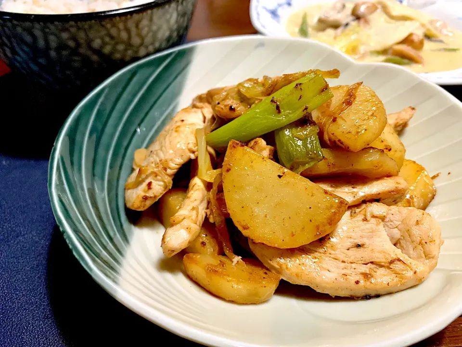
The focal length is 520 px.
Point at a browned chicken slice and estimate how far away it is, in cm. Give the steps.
Position in the image: (363, 253)
Edge pixels: (266, 266), (441, 240)
Apparent span = sqrt((441 - 266)^2 + (266 - 240)^2) = 177 px
Physical span: about 7.6 cm
Distance from the camera = focal length * physical span / apparent span = 520 * 7.6 / 177 = 22.3 cm
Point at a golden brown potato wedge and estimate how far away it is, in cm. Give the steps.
Position in the image: (276, 201)
Edge pixels: (223, 170), (329, 231)
Apparent span = sqrt((329 - 223)^2 + (231 - 170)^2) = 122 px
Physical span: about 5.2 cm
Distance from the camera = focal length * physical span / apparent span = 520 * 5.2 / 122 = 22.2 cm
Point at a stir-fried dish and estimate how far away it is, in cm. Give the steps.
Position in the image: (288, 190)
Edge pixels: (134, 164), (435, 221)
Apparent span = sqrt((435 - 134)^2 + (221 - 164)^2) = 306 px
Physical span: about 13.8 cm
Distance from the camera = focal length * physical span / apparent span = 520 * 13.8 / 306 = 23.5 cm
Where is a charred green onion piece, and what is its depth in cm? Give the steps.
Position in the image: (274, 112)
Edge pixels: (209, 144), (327, 85)
Apparent span = sqrt((327 - 209)^2 + (144 - 85)^2) = 132 px
Physical span: about 6.0 cm
Distance from the camera = focal length * physical span / apparent span = 520 * 6.0 / 132 = 23.6 cm
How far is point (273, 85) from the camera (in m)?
0.253
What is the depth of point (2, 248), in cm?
26.5
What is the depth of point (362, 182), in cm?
24.6
